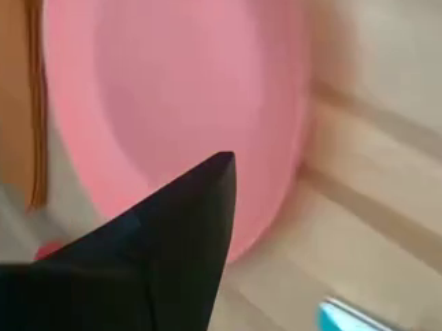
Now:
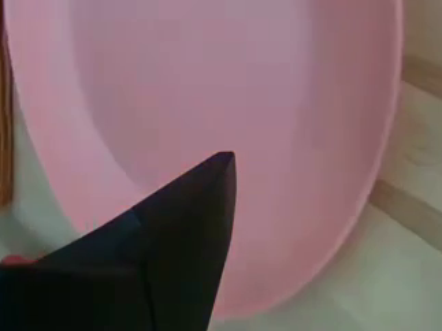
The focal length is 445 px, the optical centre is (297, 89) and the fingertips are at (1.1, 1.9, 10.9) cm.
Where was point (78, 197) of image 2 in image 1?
[105, 193]
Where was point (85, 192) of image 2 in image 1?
[110, 189]
